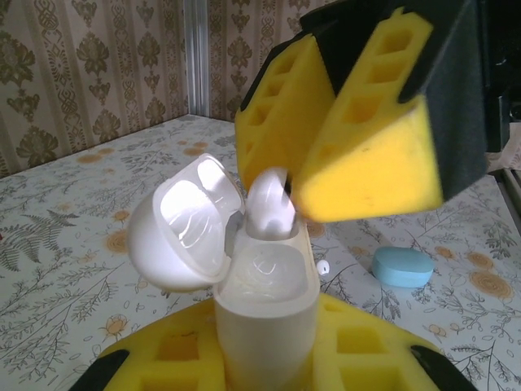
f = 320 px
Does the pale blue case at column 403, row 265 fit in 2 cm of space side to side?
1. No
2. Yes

1.

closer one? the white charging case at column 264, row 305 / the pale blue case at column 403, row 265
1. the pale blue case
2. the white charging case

2.

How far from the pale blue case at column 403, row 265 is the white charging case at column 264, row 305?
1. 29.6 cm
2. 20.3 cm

1.

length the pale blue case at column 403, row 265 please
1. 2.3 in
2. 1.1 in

1.

